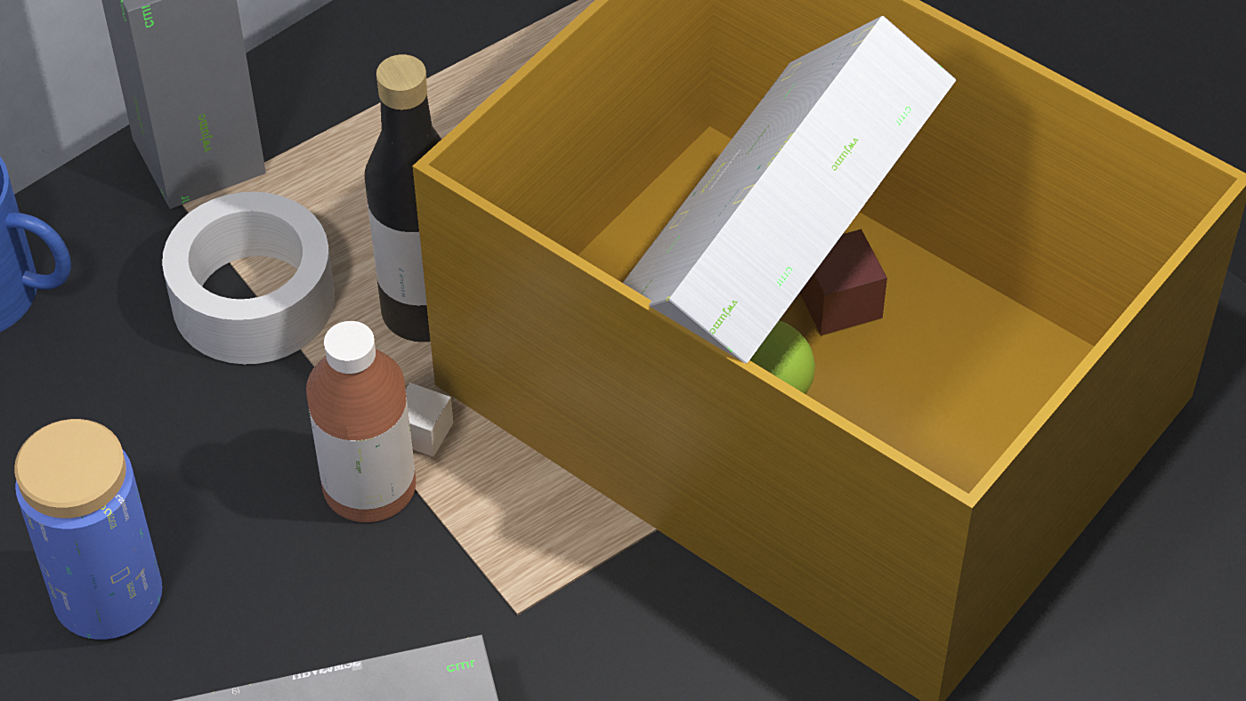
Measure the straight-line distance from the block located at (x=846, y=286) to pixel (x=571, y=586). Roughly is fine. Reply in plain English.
distance from the block located at (x=846, y=286) to pixel (x=571, y=586) is roughly 1 foot
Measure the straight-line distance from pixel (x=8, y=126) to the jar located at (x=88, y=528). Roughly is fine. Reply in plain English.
The real-world distance between pixel (x=8, y=126) and the jar located at (x=88, y=528) is approximately 2 feet.
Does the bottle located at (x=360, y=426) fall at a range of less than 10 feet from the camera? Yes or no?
Yes.
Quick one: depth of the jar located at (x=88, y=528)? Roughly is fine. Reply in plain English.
The picture puts the jar located at (x=88, y=528) at a depth of 5 feet.
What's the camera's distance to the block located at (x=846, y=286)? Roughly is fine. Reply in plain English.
The picture puts the block located at (x=846, y=286) at a depth of 6 feet.
